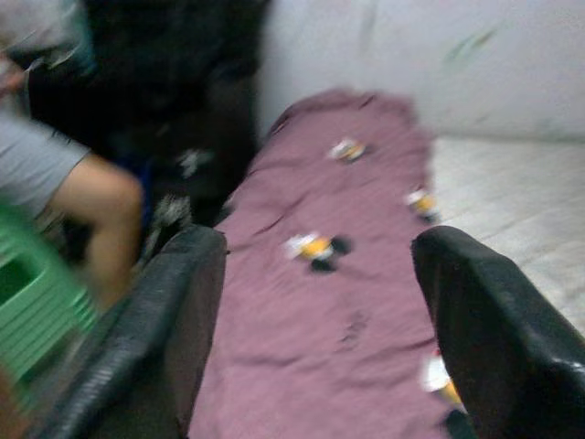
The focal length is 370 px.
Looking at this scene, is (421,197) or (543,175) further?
(543,175)

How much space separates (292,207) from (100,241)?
1.546 ft

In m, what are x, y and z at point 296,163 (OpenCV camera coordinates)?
(0.012, -0.145, 1.013)

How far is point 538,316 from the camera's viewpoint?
0.200ft

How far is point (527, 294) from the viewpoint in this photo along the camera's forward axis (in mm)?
66

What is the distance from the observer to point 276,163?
1.017 m

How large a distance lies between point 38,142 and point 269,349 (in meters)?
0.670

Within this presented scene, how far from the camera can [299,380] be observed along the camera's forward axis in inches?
18.88

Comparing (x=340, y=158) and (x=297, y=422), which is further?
(x=340, y=158)

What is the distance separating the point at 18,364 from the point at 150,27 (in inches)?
33.52

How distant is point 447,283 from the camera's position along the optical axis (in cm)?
8.4

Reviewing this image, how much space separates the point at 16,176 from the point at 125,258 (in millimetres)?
292

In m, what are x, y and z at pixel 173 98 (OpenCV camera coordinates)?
(-0.326, -0.324, 1.020)

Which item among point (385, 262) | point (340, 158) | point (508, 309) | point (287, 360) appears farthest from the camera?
point (340, 158)

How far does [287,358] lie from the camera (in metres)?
0.507

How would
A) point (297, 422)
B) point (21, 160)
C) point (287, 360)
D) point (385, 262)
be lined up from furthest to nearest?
1. point (21, 160)
2. point (385, 262)
3. point (287, 360)
4. point (297, 422)

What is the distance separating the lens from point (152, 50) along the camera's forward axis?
3.096ft

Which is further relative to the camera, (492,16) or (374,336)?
(492,16)

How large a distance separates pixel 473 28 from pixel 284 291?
99.6cm

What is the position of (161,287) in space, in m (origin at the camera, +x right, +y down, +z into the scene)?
(-0.023, 0.013, 0.066)

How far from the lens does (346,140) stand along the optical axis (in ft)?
3.598

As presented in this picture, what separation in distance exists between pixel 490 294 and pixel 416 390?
0.458m

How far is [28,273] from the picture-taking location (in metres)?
0.889
